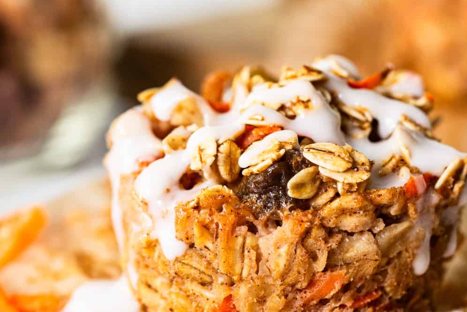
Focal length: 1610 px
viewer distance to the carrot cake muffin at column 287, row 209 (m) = 0.265
